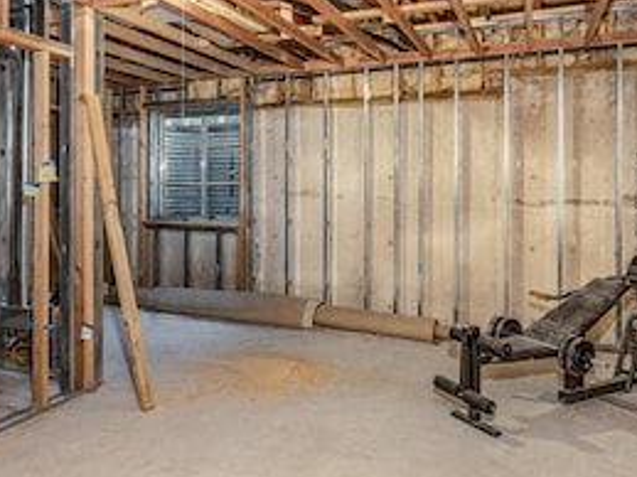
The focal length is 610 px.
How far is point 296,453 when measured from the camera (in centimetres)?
319

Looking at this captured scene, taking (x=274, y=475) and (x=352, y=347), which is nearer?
(x=274, y=475)

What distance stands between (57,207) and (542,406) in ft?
11.0

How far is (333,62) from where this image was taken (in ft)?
19.0

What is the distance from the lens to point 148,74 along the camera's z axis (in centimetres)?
653

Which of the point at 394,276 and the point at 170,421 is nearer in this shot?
the point at 170,421

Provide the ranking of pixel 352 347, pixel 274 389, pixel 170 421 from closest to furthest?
1. pixel 170 421
2. pixel 274 389
3. pixel 352 347

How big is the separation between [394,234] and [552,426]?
8.53ft

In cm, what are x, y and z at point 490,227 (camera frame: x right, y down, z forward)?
(150, -13, 566)

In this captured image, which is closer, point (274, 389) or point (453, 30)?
point (274, 389)

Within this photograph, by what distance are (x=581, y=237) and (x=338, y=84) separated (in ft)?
8.64

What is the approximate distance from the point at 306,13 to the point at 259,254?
8.98 ft

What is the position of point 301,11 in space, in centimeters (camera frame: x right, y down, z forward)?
(-17, -186, 478)

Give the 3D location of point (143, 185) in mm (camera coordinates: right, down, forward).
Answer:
(-2194, -675, 7235)

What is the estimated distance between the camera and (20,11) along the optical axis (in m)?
3.39

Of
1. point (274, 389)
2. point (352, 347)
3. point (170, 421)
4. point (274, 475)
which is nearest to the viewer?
point (274, 475)

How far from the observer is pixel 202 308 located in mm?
6317

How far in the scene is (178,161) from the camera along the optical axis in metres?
7.17

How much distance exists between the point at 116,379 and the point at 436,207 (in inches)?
128

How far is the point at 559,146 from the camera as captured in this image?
5382mm

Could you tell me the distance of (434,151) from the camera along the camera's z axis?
5.81 m

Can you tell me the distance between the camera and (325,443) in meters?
3.33

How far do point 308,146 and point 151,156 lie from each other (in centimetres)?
213
